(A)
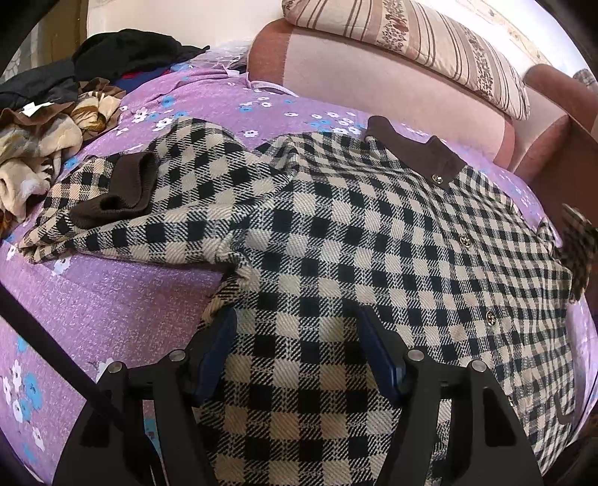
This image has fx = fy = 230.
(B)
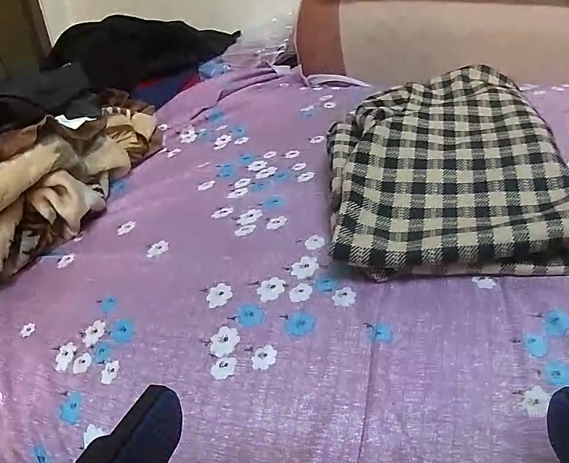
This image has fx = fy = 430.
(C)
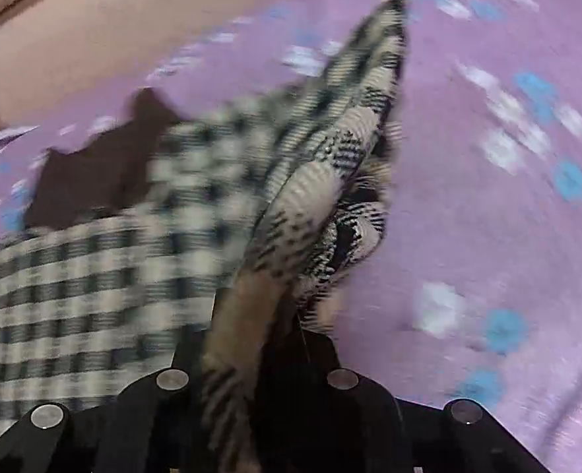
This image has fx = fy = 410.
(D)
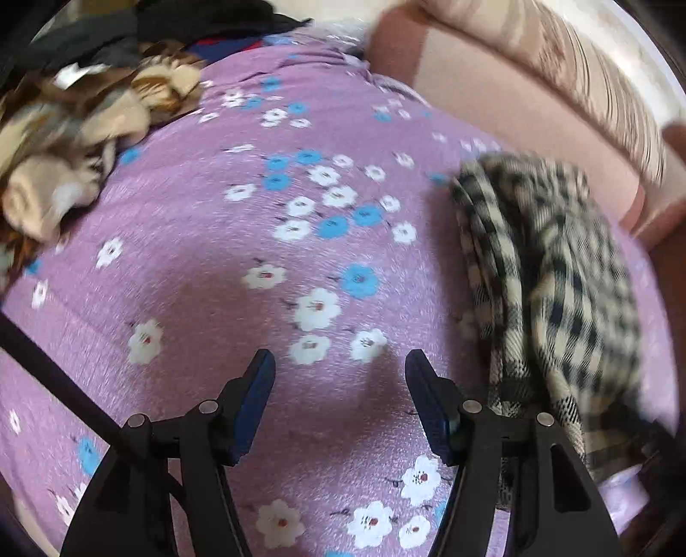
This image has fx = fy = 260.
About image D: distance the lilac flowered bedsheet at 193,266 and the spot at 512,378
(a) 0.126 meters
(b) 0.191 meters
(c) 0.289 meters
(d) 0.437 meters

(b)

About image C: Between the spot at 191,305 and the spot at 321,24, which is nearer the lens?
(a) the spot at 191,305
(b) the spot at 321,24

(a)

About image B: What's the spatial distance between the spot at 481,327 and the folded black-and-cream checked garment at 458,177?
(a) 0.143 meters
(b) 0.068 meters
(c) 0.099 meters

(a)

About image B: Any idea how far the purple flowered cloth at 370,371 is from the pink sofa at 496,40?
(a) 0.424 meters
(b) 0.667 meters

(b)

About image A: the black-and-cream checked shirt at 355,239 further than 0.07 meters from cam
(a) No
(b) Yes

(b)

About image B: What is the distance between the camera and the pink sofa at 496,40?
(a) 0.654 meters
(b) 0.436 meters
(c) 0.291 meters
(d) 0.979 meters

(a)

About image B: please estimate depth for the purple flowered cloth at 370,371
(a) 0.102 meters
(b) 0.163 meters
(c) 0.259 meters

(c)

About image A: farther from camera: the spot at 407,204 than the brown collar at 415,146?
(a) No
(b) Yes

(a)

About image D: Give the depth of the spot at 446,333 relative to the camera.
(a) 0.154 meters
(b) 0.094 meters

(a)

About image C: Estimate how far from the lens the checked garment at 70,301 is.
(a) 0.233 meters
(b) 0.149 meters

(a)

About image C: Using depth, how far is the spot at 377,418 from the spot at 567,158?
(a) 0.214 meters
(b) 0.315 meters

(a)

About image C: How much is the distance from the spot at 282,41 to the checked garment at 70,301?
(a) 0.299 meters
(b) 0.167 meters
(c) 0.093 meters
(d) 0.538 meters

(a)

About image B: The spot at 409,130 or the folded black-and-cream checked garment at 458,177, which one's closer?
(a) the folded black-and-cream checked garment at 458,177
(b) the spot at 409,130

(a)

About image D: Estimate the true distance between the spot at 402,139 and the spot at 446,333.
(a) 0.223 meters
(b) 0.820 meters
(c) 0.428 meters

(a)

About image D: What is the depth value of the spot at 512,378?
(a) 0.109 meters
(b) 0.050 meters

(a)

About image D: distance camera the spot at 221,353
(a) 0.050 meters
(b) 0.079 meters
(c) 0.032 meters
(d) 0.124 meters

(d)

